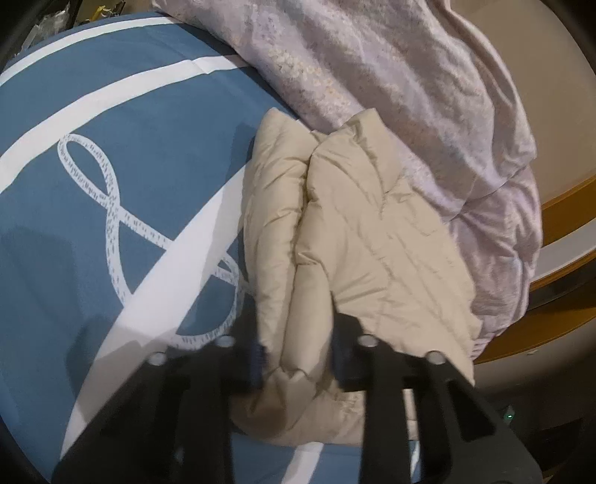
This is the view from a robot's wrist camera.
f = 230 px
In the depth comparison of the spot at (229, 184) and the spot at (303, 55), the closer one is the spot at (229, 184).
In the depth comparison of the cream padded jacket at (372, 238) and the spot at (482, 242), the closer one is the cream padded jacket at (372, 238).
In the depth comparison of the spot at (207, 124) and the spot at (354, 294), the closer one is the spot at (354, 294).
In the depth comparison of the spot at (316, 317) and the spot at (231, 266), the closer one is the spot at (316, 317).
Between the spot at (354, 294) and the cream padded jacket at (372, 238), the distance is 1.6 in.
